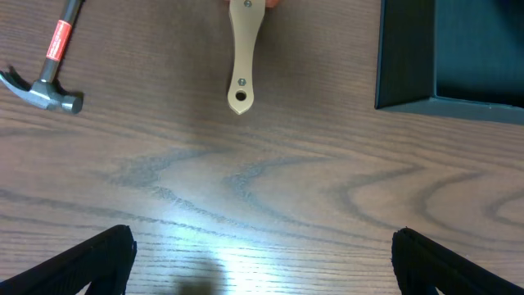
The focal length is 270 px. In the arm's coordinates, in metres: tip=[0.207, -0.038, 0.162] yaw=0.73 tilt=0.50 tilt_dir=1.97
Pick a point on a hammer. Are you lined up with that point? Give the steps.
Hammer: at (41, 94)
Spot straight below the gripper: (233, 184)
Gap right in the picture ≈ -0.166 m
Gap up in the picture ≈ 0.080 m
Picture right, in the arm's axes = (cos(yaw), sin(yaw)) = (cos(0.73), sin(0.73)) = (0.745, 0.667)
Picture up, in the arm's axes = (-sin(yaw), cos(yaw)) = (-0.667, 0.745)
Move = gap right × picture right + gap up × picture up = -0.166 × (0.745, 0.667) + 0.080 × (-0.667, 0.745) = (-0.177, -0.051) m
Target = tip + move = (0.207, -0.038) + (-0.177, -0.051) = (0.030, -0.089) m
Length of the move = √((-0.177)² + (-0.051)²) = 0.184 m
Lined up (within 0.02 m)? 0.184 ≥ 0.02, so no
